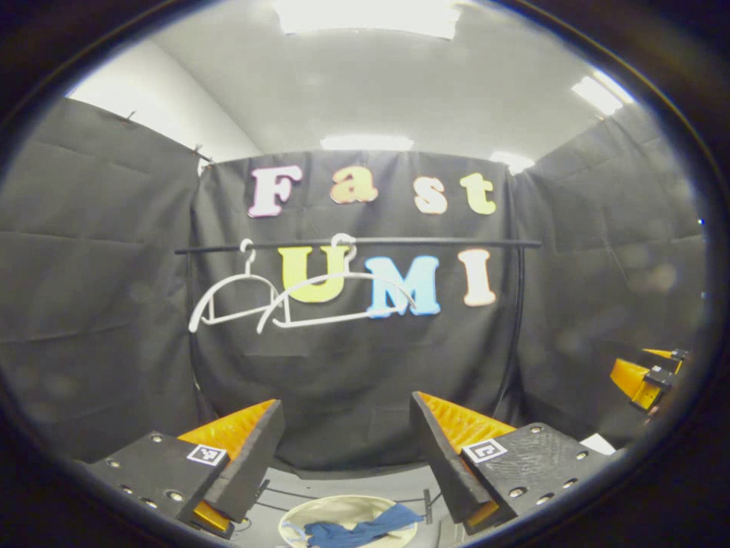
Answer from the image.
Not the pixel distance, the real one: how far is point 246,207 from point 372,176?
Approx. 689 mm.
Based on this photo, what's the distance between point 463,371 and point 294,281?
Approx. 981 mm.
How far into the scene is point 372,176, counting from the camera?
Approx. 1183 mm.
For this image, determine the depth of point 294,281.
Approx. 1110 mm.
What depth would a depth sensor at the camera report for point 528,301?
Approx. 989 mm.
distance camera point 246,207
Approx. 1126 mm.
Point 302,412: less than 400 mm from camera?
No.
